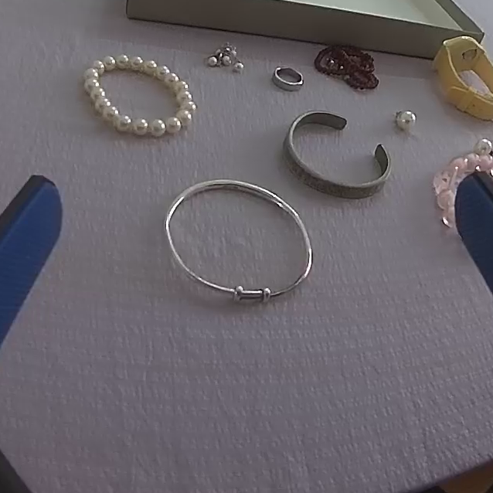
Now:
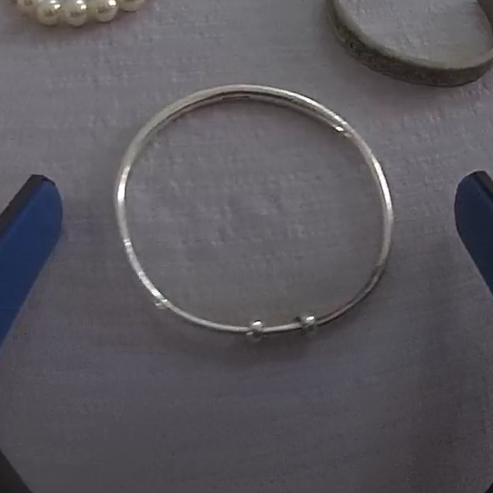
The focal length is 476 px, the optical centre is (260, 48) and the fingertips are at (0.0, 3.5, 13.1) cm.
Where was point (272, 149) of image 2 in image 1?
[248, 216]
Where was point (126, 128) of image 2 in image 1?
[169, 195]
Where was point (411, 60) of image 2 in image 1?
[328, 180]
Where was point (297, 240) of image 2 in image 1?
[259, 260]
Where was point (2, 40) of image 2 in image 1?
[89, 135]
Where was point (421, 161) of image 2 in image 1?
[328, 233]
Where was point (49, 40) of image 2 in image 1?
[121, 140]
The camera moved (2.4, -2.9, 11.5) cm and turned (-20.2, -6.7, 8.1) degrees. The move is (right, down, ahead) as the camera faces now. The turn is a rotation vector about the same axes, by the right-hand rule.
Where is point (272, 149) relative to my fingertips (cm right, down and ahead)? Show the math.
Match in image 1: (248, 216)
Lens distortion: too large to triangulate
Depth ≈ 12.7 cm
Right of the camera = (x − centre x) × depth ÷ focal length = (272 − 260) × 12.7 ÷ 476 = 0.3 cm
Down from the camera = (y − centre y) × depth ÷ focal length = (149 − 48) × 12.7 ÷ 476 = 2.7 cm
Offset = (right, down, depth) − fingertips = (0.3, 2.7, 12.7) − (0.0, 3.5, 13.1) = (0.3, -0.8, -0.4) cm
Between the fingers? yes
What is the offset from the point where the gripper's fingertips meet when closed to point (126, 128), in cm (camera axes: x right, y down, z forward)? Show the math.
Match in image 1: (169, 195)
Lens distortion: small
With the camera's turn undone = (169, 195) rotated by (20.2, 6.7, -8.1) degrees = (238, 29)
Parallax in x = 238 − 126 = 112 px
Pixels from centre = 238 − 260 = -22 px
Depth = (focal length × move right − pixels from centre × move ahead) ÷ parallax = (476 × 2.4 − (-22) × 11.5) ÷ 112 = (1142.4 − (-253)) ÷ 112 = 1395.4 ÷ 112 = 12.5 cm
Right of the camera ≈ -3.6 cm
Down from the camera ≈ 2.2 cm
Offset = (right, down, depth) − fingertips = (-3.6, 2.2, 12.5) − (0.0, 3.5, 13.1) = (-3.6, -1.3, -0.6) cm
Between the fingers? maybe
